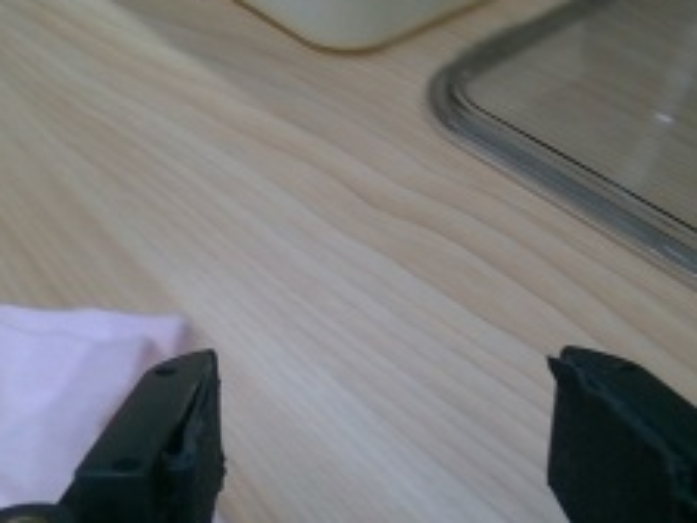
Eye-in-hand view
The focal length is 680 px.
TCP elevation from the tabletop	48 millimeters
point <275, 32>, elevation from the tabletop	0 millimeters
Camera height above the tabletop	141 millimeters
